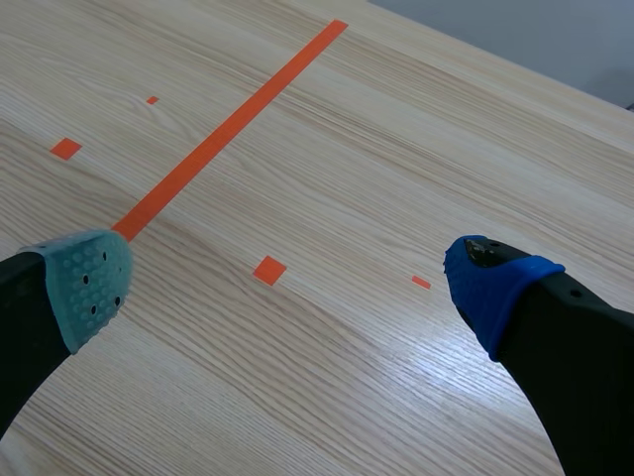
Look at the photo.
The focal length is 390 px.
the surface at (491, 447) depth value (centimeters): 26.2
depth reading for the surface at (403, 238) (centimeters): 33.7
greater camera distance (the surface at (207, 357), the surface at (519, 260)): surface at (207, 357)
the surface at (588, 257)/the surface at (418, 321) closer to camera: surface at (418, 321)
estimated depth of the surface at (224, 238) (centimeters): 31.7
